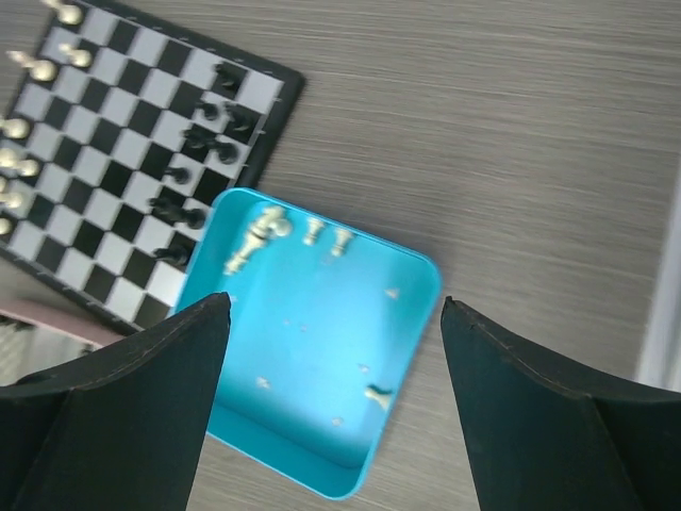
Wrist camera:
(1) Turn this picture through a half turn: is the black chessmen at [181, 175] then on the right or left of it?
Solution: right
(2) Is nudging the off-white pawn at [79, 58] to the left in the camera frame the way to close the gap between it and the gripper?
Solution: no
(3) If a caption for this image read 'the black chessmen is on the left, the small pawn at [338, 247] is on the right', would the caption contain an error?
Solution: no
